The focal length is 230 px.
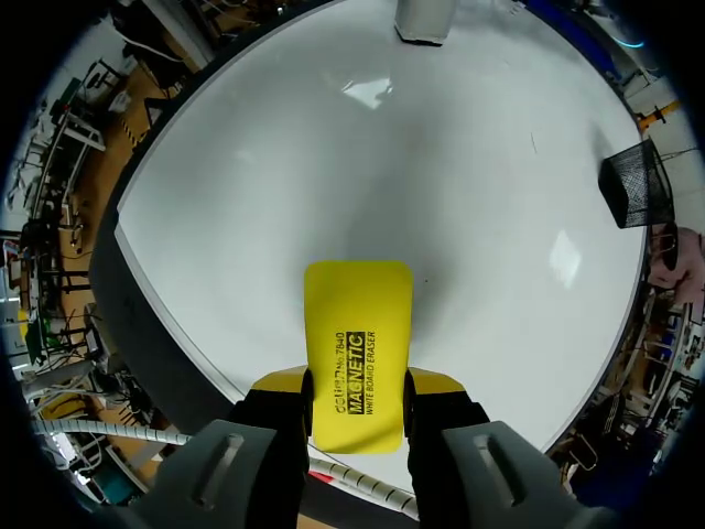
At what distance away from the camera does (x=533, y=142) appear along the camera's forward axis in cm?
14.5

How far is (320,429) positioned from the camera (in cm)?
9.2

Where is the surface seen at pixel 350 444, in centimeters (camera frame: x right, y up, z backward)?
(-0.4, -8.4, -8.9)

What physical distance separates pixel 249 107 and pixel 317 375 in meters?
0.215

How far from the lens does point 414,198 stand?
14.9 centimetres

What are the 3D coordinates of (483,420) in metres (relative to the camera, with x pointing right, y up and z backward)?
(0.040, -0.049, -0.056)

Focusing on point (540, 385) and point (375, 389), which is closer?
point (375, 389)

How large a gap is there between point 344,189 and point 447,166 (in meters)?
0.077

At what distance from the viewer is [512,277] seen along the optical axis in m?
0.147

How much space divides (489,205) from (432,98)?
0.332 feet

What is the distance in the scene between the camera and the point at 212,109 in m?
0.154

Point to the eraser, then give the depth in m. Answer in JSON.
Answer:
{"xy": [357, 342], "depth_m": 0.098}

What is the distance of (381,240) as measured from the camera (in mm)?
150

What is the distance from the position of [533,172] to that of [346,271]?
0.604ft

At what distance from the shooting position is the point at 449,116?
0.484 ft

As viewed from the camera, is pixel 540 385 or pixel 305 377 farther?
pixel 540 385

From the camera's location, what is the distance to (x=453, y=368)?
14.9 cm
